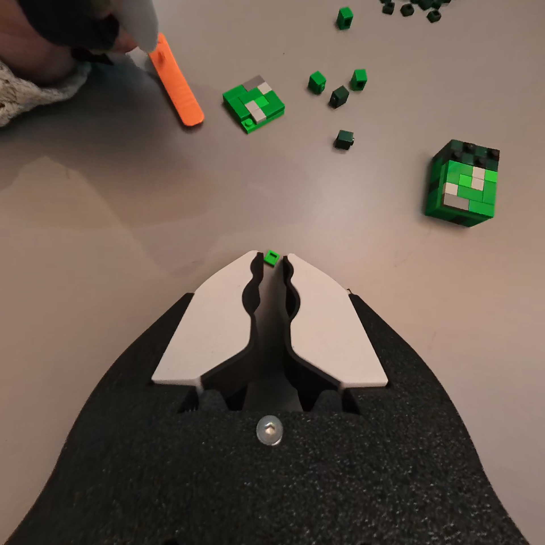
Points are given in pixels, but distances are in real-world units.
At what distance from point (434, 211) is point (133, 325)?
0.665ft

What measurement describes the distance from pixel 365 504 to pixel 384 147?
19.3cm

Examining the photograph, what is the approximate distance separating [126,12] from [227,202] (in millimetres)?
90

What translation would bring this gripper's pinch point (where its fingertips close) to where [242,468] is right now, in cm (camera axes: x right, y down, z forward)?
(-0.6, 4.7, -9.9)

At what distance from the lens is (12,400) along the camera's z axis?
0.12 m

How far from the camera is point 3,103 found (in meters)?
0.13

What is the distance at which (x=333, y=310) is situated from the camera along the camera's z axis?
8.6 cm

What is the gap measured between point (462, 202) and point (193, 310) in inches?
6.64

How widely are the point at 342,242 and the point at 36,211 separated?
0.646ft

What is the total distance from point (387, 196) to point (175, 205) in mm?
144

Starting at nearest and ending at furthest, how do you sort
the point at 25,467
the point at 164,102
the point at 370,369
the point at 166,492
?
1. the point at 166,492
2. the point at 370,369
3. the point at 25,467
4. the point at 164,102

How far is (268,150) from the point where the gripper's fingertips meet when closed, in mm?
79

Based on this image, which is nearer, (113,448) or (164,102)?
(113,448)

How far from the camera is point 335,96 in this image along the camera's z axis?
0.16 meters

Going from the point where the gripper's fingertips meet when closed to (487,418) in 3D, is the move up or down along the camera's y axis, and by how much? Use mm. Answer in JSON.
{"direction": "down", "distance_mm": 96}

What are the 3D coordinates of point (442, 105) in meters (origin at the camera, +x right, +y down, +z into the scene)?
(0.130, -0.128, 0.175)

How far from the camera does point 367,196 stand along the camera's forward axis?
0.519 feet

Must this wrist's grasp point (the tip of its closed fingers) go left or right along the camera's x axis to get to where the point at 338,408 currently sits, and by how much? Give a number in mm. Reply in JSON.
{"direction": "right", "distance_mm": 16}

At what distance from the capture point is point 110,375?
0.06 m

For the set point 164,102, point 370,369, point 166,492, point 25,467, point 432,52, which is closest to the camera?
point 166,492

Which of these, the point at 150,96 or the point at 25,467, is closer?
the point at 25,467

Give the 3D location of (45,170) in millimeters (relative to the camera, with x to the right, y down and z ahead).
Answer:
(-149, -67, 150)

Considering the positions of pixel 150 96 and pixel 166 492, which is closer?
pixel 166 492

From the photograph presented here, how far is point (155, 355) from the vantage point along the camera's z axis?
0.226 feet

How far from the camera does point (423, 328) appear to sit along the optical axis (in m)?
0.14

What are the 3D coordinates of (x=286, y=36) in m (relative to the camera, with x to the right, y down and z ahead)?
(0.011, -0.186, 0.180)

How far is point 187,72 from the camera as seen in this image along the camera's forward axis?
0.17m
